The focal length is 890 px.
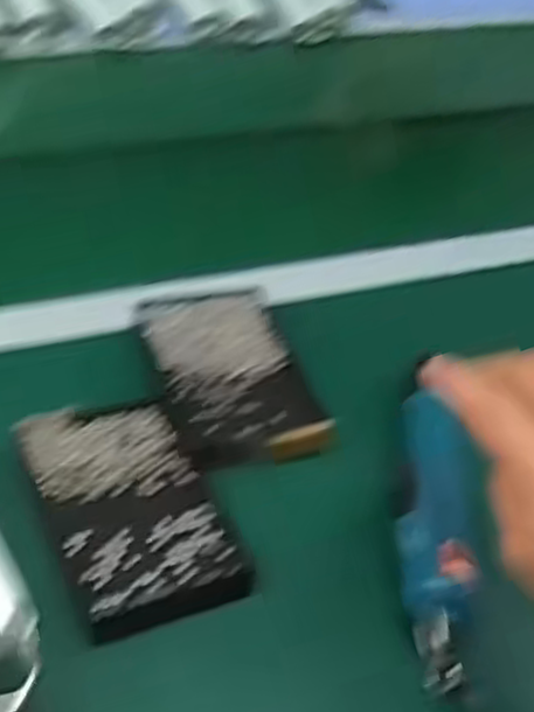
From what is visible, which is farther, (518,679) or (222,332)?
(222,332)

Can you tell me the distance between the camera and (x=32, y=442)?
0.49 meters

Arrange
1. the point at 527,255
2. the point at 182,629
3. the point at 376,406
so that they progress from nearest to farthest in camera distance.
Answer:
the point at 182,629 < the point at 376,406 < the point at 527,255

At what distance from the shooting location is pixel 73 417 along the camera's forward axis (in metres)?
0.51

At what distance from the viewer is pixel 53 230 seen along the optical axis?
1.43 meters

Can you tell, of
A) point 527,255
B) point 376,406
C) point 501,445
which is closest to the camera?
point 501,445

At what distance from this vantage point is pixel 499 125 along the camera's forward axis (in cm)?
159.1

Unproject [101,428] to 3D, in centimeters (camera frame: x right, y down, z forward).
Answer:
(-9.6, 4.2, 51.0)

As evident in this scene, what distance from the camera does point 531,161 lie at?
5.334ft

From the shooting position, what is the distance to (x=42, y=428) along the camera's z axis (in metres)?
0.50

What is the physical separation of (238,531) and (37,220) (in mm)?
1065

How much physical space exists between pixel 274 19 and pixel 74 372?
61.5cm

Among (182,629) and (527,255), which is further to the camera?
(527,255)

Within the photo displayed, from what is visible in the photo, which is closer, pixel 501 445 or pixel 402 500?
pixel 501 445

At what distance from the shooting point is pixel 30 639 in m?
0.34

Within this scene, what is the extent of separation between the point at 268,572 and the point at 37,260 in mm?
1098

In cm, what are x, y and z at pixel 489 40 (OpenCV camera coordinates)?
(35.5, -50.5, 150.7)

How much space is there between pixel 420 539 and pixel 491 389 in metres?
0.10

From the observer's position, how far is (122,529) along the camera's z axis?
0.46 metres

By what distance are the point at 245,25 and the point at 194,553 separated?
0.73 metres

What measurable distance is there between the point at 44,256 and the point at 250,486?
1054 mm

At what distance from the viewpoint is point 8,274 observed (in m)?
1.44

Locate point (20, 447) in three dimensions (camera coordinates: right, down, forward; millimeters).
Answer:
(-138, 51, 487)
